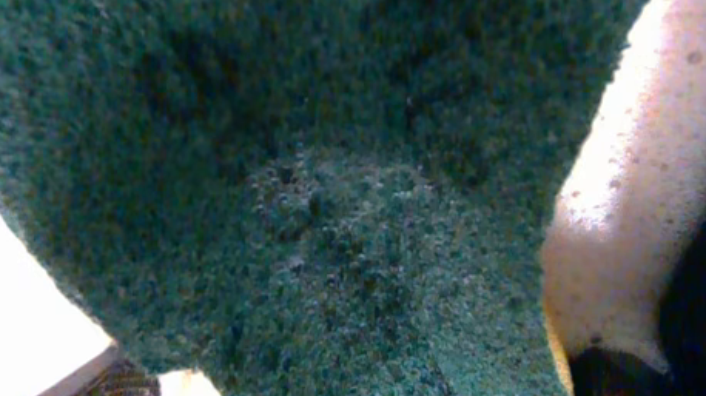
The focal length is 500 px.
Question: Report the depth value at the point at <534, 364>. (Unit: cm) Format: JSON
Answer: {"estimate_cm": 8.6}

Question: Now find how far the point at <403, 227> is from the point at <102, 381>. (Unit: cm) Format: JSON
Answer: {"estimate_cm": 5.1}

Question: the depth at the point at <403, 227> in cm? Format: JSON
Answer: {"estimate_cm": 7.7}

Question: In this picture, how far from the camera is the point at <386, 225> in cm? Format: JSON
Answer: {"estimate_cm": 7.7}

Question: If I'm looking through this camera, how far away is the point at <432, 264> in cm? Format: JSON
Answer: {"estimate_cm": 7.9}

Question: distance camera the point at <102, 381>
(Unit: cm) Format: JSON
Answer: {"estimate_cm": 7.7}

